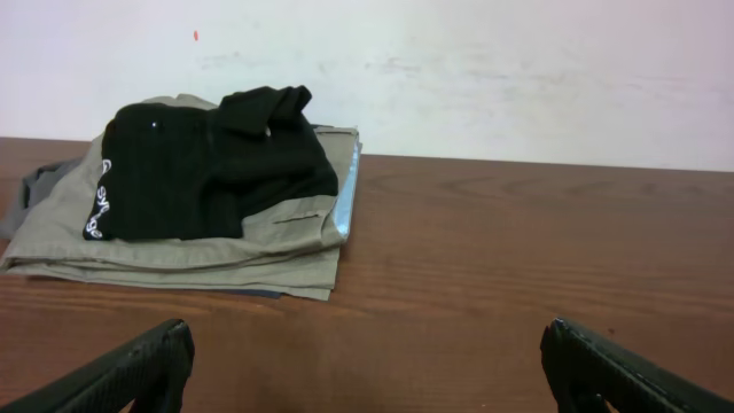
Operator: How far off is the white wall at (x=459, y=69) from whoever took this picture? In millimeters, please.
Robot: 540 millimeters
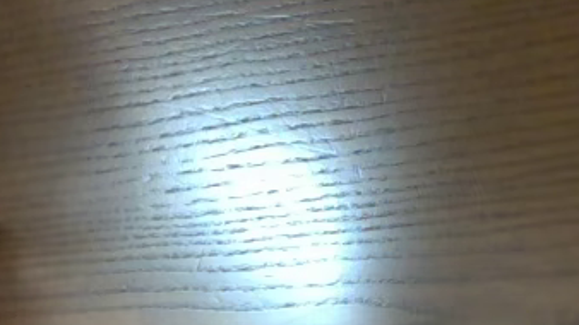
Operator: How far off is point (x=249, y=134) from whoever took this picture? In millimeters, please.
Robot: 180 millimeters
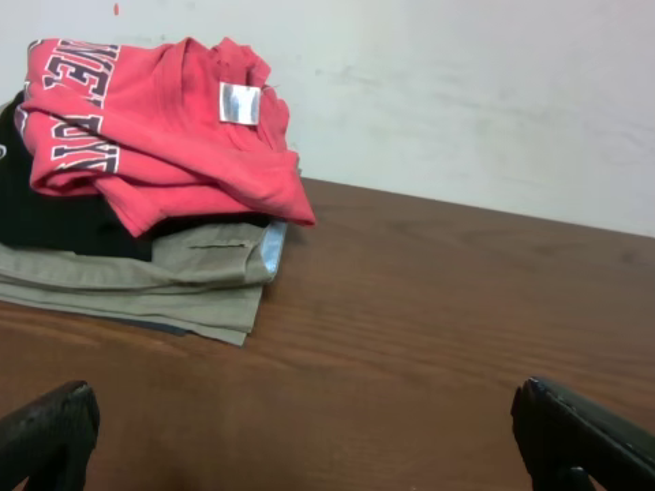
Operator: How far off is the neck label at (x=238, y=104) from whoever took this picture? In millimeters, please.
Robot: 371 millimeters
